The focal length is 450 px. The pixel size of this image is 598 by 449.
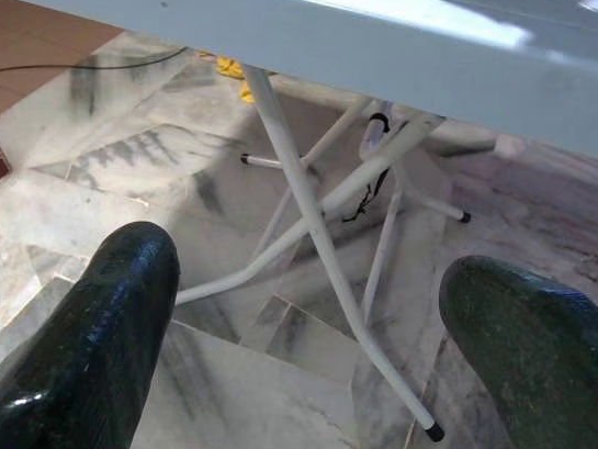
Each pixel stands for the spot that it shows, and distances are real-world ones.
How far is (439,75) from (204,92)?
4.184 feet

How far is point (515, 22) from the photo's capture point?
0.624ft

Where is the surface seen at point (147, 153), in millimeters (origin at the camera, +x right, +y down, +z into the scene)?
(-407, -192, 1186)

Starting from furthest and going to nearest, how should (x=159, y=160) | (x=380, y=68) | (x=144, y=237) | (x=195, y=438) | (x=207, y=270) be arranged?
(x=159, y=160) > (x=207, y=270) > (x=195, y=438) > (x=380, y=68) > (x=144, y=237)

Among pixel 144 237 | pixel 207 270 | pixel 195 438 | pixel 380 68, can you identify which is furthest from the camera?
pixel 207 270

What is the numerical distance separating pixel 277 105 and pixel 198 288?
0.474m

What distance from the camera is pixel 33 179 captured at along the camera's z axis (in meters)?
1.095

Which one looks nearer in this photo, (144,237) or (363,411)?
(144,237)

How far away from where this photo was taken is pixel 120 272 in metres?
0.078

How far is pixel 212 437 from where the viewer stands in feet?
2.552

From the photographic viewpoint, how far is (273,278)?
3.171 ft

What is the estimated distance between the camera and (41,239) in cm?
97.8

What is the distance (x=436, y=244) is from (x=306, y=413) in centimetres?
51.1

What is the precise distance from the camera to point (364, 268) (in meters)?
0.999

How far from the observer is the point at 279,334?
89.3 centimetres

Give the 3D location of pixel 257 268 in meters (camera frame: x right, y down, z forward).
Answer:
(-0.079, 0.083, 0.835)

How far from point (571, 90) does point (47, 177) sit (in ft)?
3.883

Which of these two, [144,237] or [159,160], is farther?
[159,160]

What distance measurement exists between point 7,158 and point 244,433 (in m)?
0.926

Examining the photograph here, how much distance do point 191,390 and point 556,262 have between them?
872 mm

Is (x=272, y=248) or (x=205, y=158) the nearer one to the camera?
(x=272, y=248)

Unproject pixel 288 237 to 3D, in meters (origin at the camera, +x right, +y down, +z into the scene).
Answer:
(-0.019, 0.022, 0.747)

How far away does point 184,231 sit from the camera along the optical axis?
3.344 ft
